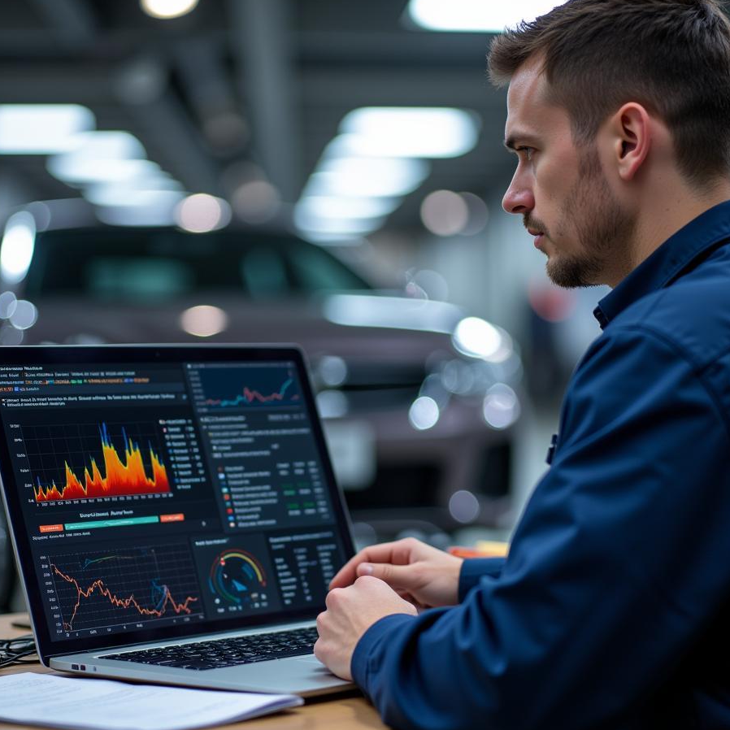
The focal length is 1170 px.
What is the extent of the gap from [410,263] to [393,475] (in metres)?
25.0

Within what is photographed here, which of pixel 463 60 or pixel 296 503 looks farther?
pixel 463 60

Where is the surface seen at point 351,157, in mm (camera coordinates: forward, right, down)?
(17205, -196, -3042)

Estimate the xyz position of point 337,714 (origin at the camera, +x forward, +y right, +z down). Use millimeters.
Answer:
(1193, -28, 358)

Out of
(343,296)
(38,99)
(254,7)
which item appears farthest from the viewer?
(38,99)

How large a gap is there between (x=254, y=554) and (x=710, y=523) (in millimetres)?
762

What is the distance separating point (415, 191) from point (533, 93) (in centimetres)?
2001

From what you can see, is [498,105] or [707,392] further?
[498,105]

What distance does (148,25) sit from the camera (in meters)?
8.94

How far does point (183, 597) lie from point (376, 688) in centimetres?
45

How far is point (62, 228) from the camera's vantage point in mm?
4941

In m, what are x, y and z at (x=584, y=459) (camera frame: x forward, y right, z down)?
(1.09, 0.20, 0.09)

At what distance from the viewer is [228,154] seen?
614 inches

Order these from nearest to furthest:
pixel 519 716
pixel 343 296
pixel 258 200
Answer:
pixel 519 716
pixel 343 296
pixel 258 200

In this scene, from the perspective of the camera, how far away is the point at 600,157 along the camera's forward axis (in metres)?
1.36

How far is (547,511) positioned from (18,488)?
725mm

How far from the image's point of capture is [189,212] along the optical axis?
5.42 metres

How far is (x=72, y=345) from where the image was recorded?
160 centimetres

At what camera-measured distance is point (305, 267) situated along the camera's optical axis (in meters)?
5.31

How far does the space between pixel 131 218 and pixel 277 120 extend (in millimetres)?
8109

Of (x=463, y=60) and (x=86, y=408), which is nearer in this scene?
(x=86, y=408)

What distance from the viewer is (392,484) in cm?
430

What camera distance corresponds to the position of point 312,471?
178 cm
